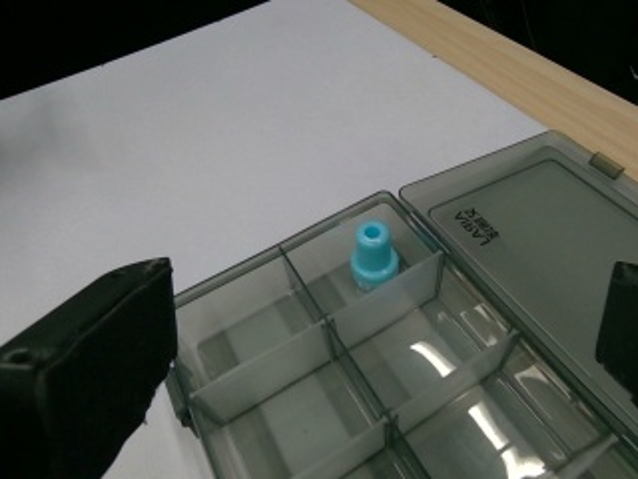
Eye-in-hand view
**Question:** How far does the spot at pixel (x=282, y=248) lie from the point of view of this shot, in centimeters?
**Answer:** It's roughly 21.8 cm from the lens.

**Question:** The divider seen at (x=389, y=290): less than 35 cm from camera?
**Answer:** Yep.

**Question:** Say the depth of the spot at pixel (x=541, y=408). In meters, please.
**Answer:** Roughly 0.188 m from the viewpoint.

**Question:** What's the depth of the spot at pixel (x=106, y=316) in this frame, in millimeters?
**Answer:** Depth: 69 mm.

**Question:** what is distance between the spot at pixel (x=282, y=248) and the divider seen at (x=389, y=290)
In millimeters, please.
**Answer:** Roughly 58 mm.

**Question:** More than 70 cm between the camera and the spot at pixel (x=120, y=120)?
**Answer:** Nope.

